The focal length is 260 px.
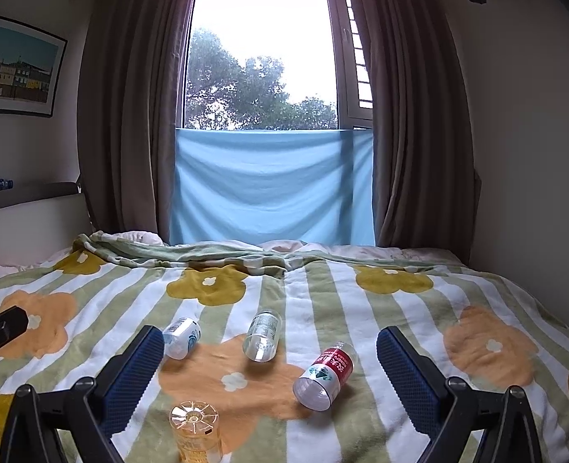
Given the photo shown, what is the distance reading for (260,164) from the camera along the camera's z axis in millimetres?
1288

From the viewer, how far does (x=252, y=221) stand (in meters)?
1.334

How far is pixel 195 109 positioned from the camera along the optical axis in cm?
125.5

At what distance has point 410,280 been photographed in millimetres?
686

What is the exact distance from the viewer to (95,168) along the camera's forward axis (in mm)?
1051

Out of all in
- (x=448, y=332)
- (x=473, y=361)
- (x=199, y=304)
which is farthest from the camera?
(x=199, y=304)

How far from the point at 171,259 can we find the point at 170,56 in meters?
1.018

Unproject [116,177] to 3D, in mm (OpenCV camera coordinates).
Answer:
(-831, -291, 1060)

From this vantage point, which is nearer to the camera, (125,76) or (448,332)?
(448,332)

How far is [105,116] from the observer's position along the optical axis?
1.011m

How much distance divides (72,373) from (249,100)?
4.576ft

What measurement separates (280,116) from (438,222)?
1.003 metres

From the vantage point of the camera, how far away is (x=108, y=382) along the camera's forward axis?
6.0 centimetres

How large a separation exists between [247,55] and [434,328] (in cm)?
152.9

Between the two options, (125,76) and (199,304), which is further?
(125,76)

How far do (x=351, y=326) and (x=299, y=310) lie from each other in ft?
0.451

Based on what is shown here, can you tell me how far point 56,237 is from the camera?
807 mm

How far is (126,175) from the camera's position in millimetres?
1030

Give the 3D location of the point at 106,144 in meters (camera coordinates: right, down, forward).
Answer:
(-0.920, -0.490, 1.050)

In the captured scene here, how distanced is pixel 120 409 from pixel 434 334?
594mm

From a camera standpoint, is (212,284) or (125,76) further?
(125,76)

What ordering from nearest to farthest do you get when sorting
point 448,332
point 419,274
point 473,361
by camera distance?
1. point 473,361
2. point 448,332
3. point 419,274

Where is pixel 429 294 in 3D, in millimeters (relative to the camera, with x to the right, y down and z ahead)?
(391, 158, 590)
